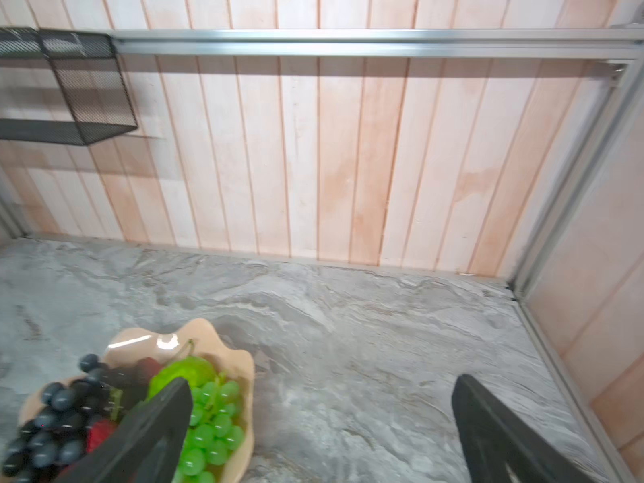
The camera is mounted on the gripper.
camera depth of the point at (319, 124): 47.4 cm.
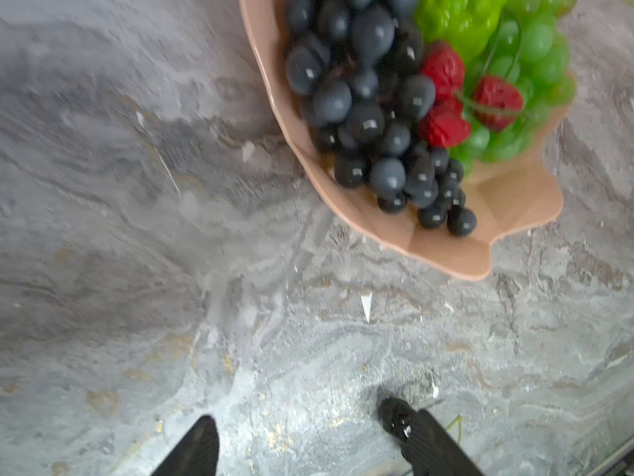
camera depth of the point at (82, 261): 15.9 cm.
